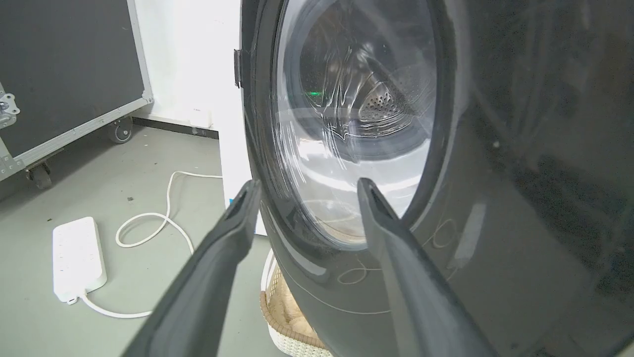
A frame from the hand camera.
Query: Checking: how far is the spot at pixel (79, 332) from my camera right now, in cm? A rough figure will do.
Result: 46
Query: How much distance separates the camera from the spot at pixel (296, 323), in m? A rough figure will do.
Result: 0.45
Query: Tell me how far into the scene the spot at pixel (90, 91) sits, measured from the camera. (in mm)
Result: 834
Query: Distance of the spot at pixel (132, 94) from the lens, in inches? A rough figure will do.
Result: 40
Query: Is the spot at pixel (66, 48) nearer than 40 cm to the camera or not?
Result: no
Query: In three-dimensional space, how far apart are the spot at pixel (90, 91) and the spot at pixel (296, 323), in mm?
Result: 1033
